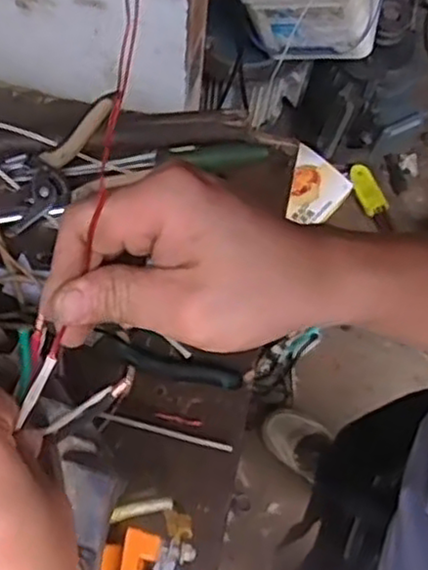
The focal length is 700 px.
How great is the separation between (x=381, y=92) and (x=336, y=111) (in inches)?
3.33

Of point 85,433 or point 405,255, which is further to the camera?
point 85,433

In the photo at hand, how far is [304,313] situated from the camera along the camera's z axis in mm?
293

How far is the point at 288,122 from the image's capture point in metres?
1.511

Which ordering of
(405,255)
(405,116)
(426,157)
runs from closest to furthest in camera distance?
(405,255) → (405,116) → (426,157)

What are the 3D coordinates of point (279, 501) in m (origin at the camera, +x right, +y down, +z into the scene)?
(0.129, 0.425, 1.382)

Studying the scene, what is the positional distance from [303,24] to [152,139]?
0.594 meters

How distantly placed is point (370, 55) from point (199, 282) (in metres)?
1.062

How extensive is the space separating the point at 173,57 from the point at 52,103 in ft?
0.425

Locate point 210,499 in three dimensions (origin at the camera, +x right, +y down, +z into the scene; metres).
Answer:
(-0.003, 0.177, 0.577)

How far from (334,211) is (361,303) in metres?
1.182

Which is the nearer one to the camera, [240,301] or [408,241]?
[240,301]

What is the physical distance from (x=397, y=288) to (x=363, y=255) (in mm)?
23

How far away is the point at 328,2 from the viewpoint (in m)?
1.076

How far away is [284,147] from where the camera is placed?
672mm

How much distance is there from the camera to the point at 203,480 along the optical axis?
580mm

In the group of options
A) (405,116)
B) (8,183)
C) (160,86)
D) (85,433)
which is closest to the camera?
(85,433)

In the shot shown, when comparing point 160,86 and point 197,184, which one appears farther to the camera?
point 160,86

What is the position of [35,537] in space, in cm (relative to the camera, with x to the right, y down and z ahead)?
(-6.0, 8.5, 23.1)

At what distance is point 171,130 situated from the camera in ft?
2.167

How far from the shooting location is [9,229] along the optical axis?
24.78 inches

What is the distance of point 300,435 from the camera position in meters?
1.359

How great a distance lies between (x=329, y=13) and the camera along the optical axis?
109.9cm
